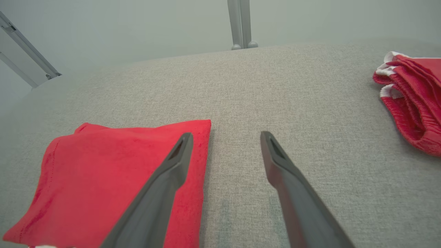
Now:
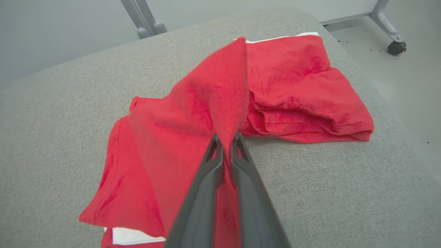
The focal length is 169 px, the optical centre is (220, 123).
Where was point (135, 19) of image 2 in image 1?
[234, 33]
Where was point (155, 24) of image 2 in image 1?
[250, 43]
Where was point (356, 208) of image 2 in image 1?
out of view
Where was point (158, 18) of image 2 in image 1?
[254, 38]
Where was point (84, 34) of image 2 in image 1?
[188, 41]
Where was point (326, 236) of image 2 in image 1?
out of view
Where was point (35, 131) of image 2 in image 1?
[156, 102]
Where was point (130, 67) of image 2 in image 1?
[255, 65]
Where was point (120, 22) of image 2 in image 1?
[223, 35]
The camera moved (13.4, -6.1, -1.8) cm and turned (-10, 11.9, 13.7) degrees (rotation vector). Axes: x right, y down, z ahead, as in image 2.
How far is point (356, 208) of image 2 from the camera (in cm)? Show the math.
Match in image 1: out of view, so can't triangulate
Depth by eye ≈ 17.7 cm
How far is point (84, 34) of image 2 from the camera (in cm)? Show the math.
Match in image 1: (188, 41)
Lens distortion: too large to triangulate
Depth by eye ≈ 55.3 cm
